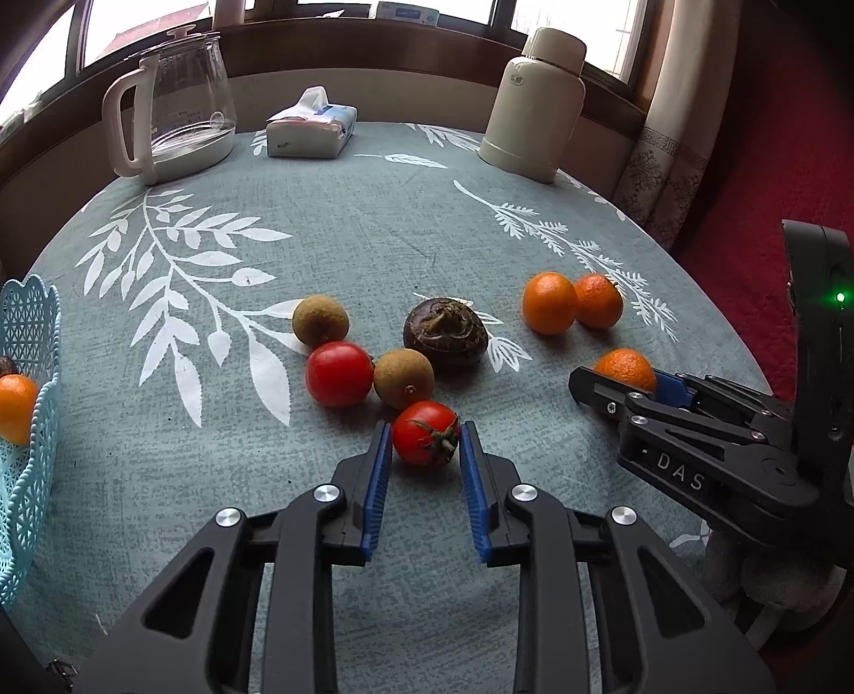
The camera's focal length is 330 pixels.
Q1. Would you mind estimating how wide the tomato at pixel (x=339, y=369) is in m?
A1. 0.028 metres

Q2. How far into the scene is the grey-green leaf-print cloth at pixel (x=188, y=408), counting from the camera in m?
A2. 0.123 metres

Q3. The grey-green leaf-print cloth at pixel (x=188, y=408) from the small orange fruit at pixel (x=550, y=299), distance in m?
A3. 0.199 metres

